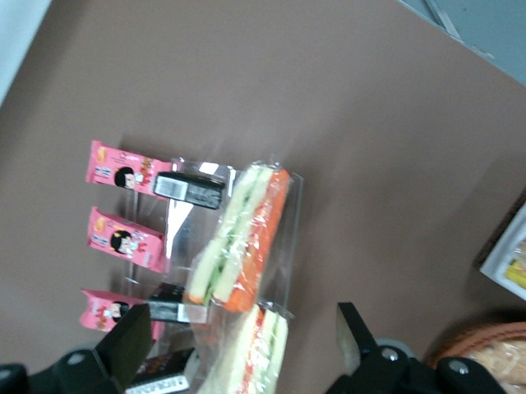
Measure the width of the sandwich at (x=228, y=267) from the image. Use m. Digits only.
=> 0.048
